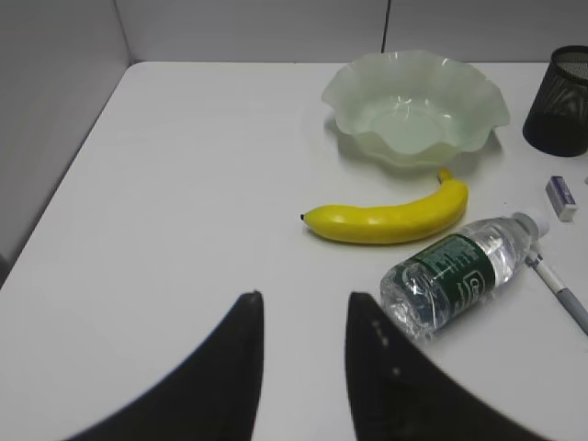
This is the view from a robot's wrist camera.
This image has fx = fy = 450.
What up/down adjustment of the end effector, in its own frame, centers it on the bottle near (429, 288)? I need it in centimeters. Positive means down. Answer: 11.6
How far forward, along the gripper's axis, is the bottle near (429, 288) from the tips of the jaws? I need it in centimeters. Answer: 21.2
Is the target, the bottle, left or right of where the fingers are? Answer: right
